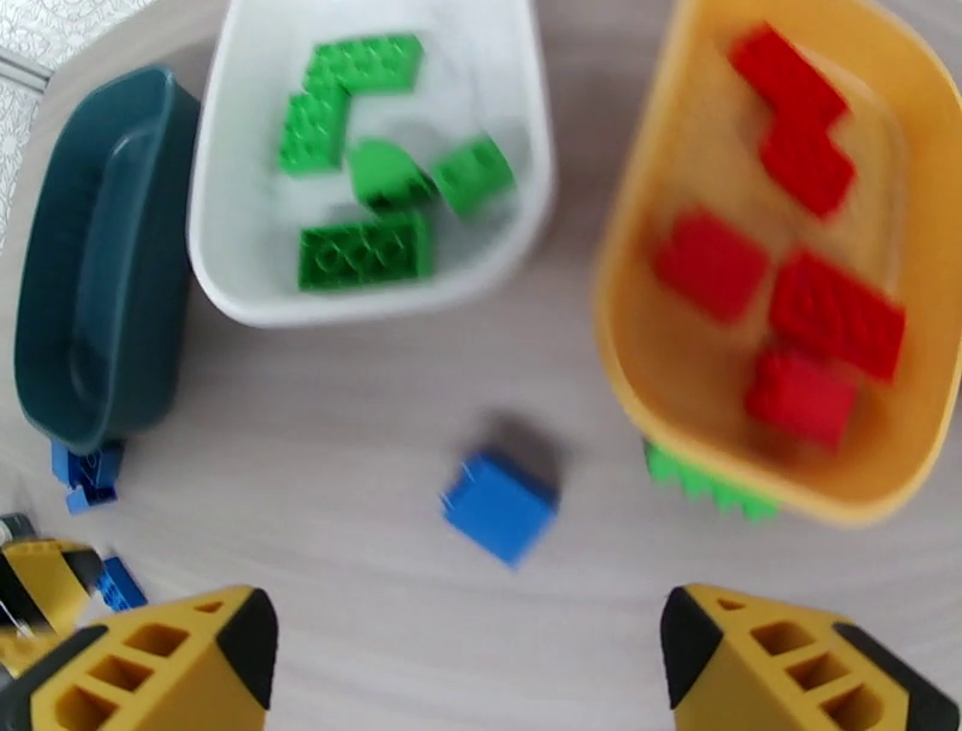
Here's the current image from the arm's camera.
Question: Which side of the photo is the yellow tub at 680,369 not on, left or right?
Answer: left

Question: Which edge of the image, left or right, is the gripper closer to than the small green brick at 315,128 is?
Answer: right

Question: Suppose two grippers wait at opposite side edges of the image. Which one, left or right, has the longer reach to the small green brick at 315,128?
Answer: right

